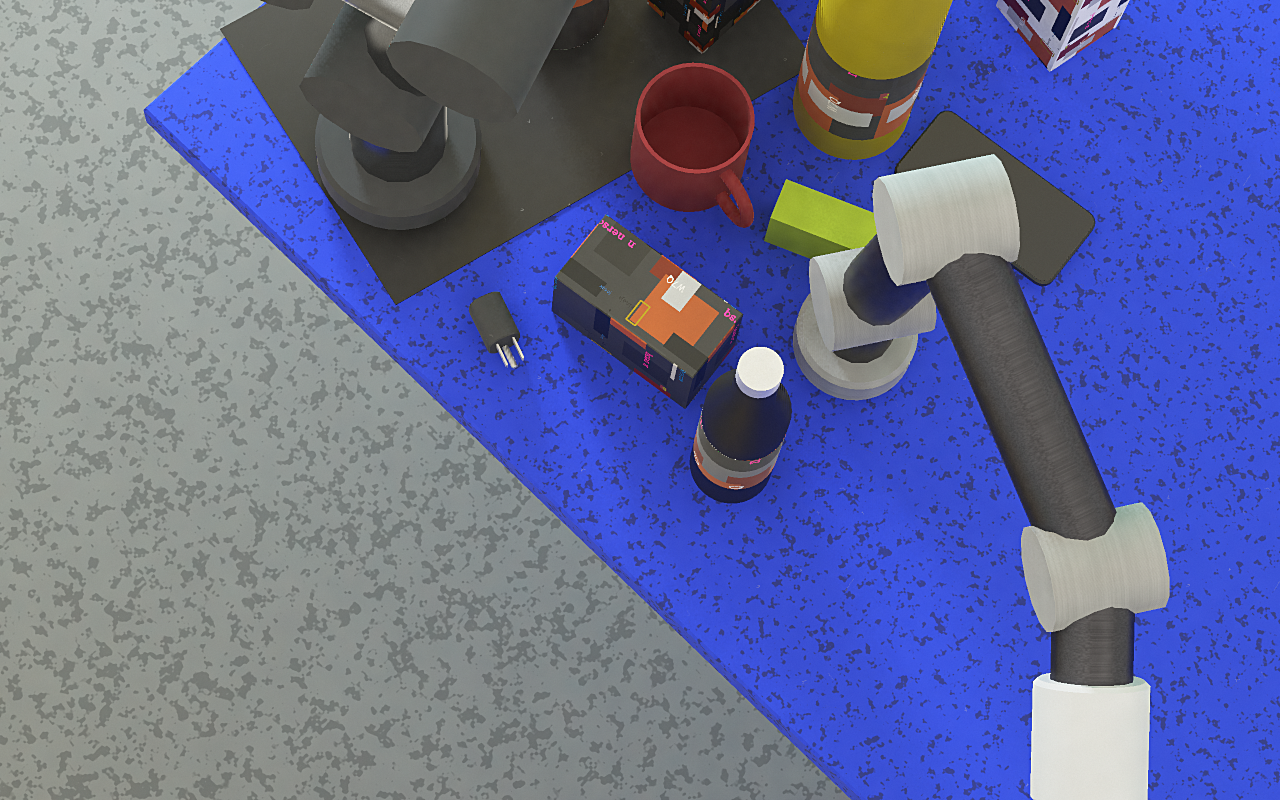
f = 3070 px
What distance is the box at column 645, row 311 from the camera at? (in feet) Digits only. 7.1
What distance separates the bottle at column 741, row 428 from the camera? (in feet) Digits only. 6.7
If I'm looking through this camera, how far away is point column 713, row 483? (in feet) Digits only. 7.1
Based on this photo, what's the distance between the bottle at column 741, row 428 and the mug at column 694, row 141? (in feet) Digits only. 1.0
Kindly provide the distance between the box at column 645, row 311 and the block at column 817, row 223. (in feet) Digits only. 0.5
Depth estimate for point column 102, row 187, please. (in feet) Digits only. 9.7
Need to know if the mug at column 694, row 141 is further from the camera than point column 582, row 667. No.
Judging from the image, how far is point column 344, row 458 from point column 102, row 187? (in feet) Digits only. 1.2
